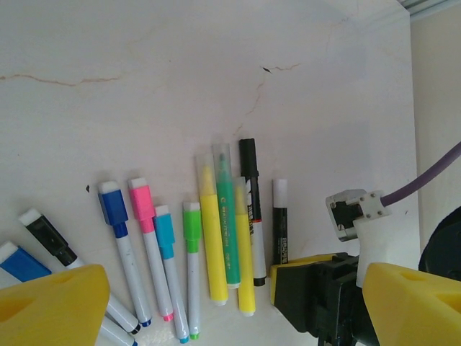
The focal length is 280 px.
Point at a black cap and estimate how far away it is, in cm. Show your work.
Position in the image: (247, 148)
Endpoints: (247, 139), (249, 176)
Size in pixels = sqrt((249 - 247)^2 + (176 - 139)^2) = 37 px
Physical size ≈ 3.6 cm
Depth = focal length * physical size / size in pixels = 280 * 3.6 / 37 = 27.2 cm
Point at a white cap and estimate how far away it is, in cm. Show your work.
Position in the image: (279, 184)
Endpoints: (280, 179), (280, 207)
Size in pixels = 207 - 179 = 28 px
Physical size ≈ 3.1 cm
Depth = focal length * physical size / size in pixels = 280 * 3.1 / 28 = 31.0 cm
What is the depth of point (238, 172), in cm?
28.1
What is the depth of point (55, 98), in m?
0.183
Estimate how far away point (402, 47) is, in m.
0.583
